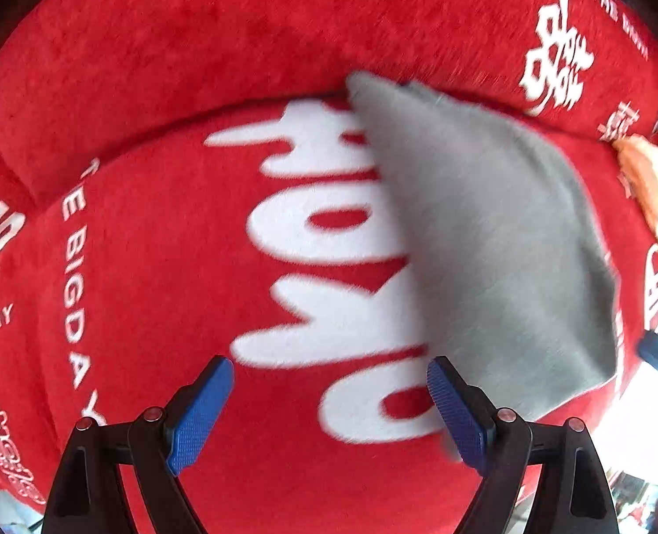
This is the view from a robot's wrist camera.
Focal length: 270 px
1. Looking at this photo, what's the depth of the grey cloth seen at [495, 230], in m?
0.152m.
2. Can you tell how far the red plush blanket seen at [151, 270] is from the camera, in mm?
180mm.
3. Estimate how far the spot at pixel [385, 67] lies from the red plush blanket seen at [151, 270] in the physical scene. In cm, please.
27.2cm.
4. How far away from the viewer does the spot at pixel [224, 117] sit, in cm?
22.1cm.
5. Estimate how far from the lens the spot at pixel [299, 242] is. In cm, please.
19.0cm.
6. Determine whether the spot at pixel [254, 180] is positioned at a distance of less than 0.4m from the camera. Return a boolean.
True
